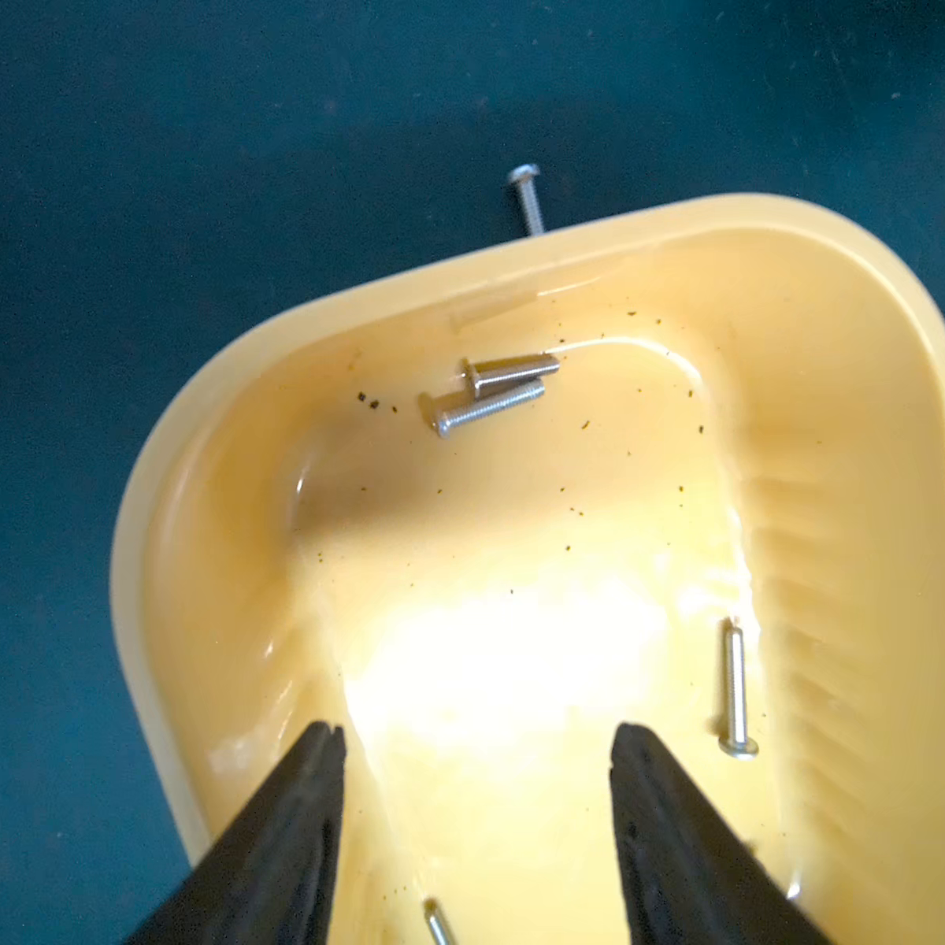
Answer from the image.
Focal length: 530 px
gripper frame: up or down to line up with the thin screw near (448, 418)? up
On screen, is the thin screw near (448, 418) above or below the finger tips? above
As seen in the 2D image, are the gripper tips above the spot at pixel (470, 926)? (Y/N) Y
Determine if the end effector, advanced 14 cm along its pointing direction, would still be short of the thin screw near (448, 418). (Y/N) N
